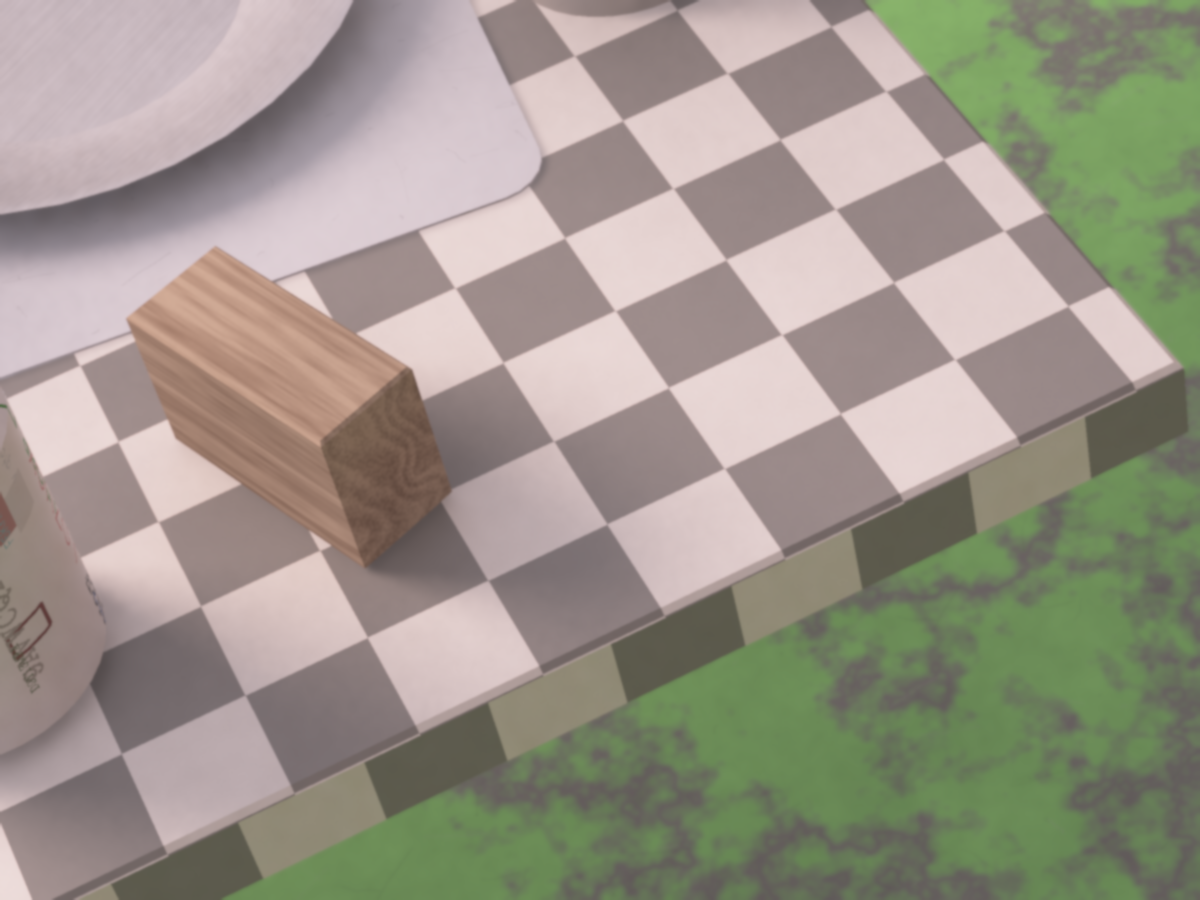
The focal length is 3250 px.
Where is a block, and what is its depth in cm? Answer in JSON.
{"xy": [291, 405], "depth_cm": 82.4}
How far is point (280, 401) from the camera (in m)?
0.826
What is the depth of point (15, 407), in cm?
91.4
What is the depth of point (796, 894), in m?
1.549
